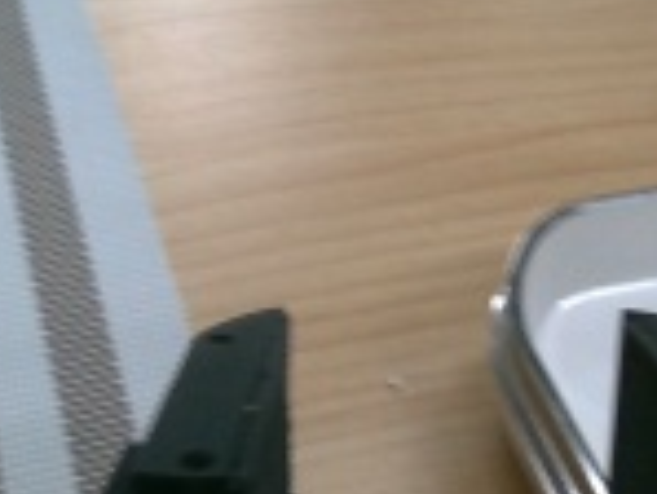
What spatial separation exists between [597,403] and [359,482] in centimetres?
4.9

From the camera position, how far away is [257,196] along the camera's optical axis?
0.686 feet

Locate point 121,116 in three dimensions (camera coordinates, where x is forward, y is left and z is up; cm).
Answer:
(22.1, 4.6, 2.9)

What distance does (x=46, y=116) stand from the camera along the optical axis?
21.7cm

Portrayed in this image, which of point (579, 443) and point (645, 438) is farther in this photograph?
point (579, 443)

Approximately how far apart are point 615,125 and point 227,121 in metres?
0.098

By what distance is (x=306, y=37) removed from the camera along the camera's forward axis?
0.826 feet

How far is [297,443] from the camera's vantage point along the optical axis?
0.168 metres

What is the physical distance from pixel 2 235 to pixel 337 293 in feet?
0.219

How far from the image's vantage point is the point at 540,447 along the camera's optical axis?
0.491ft

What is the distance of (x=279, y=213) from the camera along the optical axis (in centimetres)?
20.6

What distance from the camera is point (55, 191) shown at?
0.663 ft

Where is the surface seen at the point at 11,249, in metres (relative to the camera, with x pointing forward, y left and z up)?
(0.189, 0.061, -0.001)

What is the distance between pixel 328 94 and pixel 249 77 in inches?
0.77

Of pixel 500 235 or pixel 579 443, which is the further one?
pixel 500 235

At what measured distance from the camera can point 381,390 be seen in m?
0.178

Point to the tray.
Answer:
(540,280)
